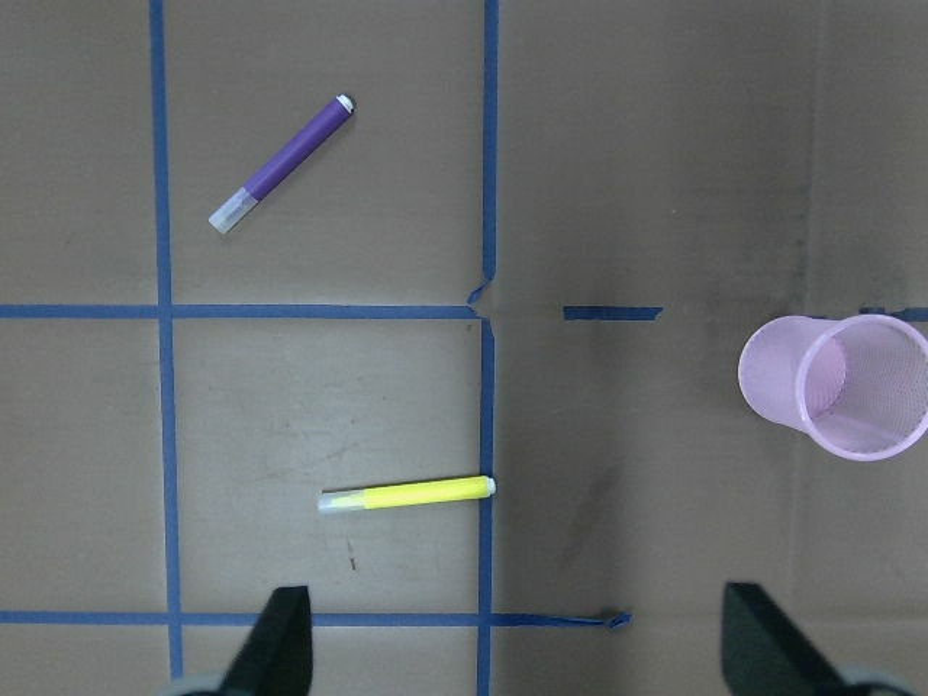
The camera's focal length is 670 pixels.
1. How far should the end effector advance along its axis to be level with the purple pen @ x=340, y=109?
That'd be 33.8 cm.
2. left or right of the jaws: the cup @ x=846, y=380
Right!
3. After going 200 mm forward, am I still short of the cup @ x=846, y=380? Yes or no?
Yes
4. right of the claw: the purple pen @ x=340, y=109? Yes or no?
No
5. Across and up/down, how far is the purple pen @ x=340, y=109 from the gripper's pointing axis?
You'd move 10.3 cm to the left and 19.5 cm up.
